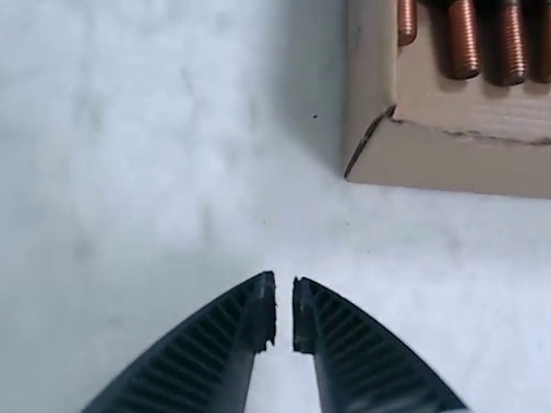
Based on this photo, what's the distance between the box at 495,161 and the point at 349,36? The box at 495,161 and the point at 349,36 sit about 7.2 cm from each other.
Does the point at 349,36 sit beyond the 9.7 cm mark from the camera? Yep
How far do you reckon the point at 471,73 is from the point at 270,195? Taking depth into account, the point at 471,73 and the point at 270,195 are 8.4 cm apart.
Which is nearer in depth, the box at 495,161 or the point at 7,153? Comparing the box at 495,161 and the point at 7,153, the smaller distance from the camera belongs to the box at 495,161.
